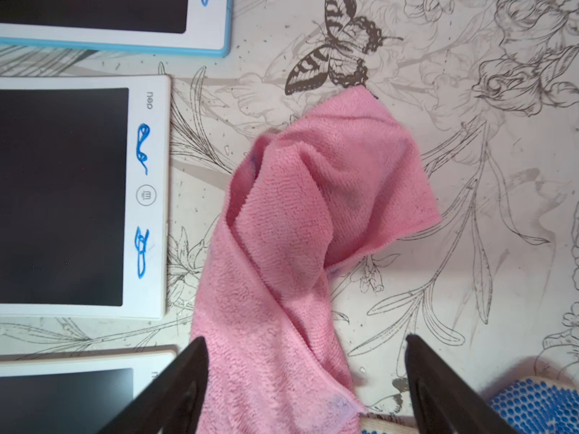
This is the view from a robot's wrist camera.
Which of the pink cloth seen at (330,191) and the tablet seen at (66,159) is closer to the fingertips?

The pink cloth.

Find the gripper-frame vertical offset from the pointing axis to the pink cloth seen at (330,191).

Up 32 mm.

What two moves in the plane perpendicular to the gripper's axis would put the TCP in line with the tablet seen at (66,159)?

Left 168 mm; up 43 mm.

